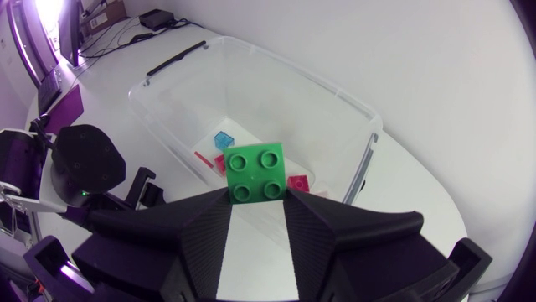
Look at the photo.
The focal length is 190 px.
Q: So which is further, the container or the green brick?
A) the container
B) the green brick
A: A
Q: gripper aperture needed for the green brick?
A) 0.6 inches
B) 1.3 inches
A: B
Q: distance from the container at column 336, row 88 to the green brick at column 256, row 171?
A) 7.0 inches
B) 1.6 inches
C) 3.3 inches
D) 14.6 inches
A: A
